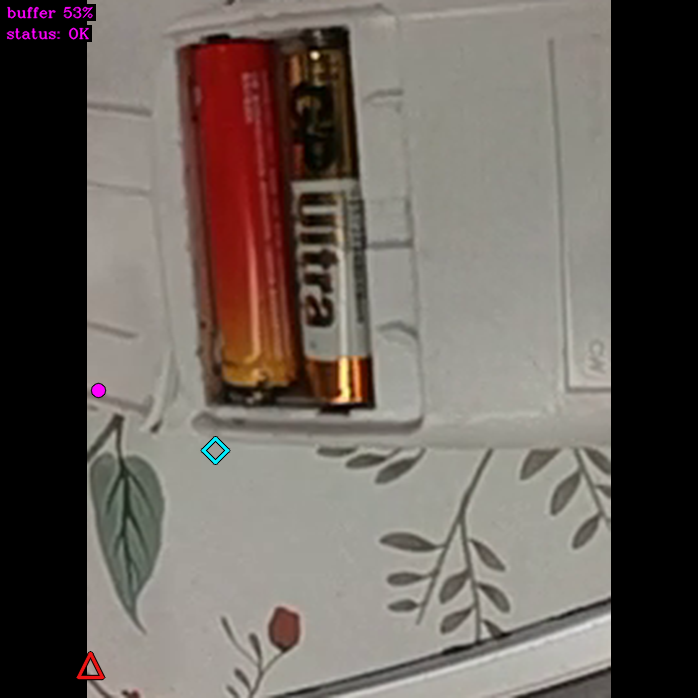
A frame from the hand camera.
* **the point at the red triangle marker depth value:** 161 millimetres
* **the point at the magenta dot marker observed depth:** 145 millimetres
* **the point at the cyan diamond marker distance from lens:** 142 millimetres
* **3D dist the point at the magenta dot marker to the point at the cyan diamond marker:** 22 millimetres
